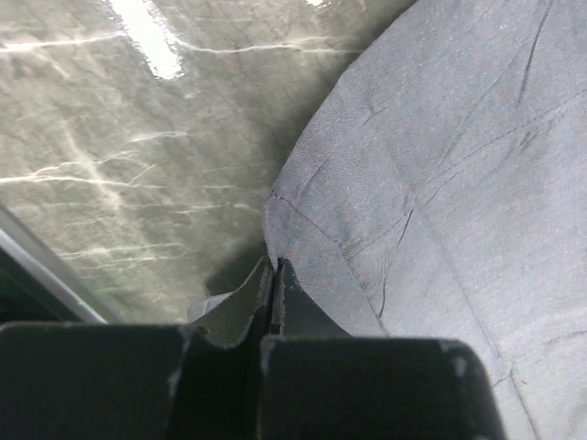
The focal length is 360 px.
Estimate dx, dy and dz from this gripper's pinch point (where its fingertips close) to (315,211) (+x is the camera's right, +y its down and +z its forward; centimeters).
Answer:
(1.9, -2.4, 5.1)

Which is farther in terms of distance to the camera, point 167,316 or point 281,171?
point 167,316

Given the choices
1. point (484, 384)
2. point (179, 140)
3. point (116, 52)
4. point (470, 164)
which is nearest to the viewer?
point (484, 384)

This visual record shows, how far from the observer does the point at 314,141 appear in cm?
18.0

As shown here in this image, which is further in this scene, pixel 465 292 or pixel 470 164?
pixel 465 292

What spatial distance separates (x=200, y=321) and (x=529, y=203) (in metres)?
0.22

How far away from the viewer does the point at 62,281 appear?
210mm

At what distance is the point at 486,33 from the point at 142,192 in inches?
7.27

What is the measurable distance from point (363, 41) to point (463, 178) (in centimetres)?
9.7

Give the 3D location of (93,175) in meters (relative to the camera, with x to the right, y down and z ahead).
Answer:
(-0.100, -0.024, 0.180)

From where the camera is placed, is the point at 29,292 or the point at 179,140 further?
the point at 29,292

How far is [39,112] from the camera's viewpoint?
161mm

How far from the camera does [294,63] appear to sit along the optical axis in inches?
6.44

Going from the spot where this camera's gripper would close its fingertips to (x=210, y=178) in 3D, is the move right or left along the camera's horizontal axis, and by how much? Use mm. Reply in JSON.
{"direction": "left", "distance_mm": 37}

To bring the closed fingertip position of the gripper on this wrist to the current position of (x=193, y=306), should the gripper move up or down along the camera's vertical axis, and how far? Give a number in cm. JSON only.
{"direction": "down", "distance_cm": 3.6}

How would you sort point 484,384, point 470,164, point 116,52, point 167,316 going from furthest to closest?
point 167,316 → point 470,164 → point 116,52 → point 484,384

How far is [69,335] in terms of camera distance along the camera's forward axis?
3.3cm

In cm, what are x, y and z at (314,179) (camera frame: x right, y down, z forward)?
(1.2, -2.3, 19.0)

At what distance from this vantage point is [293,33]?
0.514 ft

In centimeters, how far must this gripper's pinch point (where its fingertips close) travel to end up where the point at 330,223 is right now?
6.5

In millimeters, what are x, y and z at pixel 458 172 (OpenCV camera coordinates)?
(94, -28, 203)

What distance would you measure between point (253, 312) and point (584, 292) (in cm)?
28.2

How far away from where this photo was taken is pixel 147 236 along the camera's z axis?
0.20m

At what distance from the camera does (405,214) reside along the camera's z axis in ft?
0.69

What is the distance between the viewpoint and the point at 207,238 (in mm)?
208

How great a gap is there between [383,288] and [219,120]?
14.7 centimetres

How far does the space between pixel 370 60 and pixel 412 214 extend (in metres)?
0.09
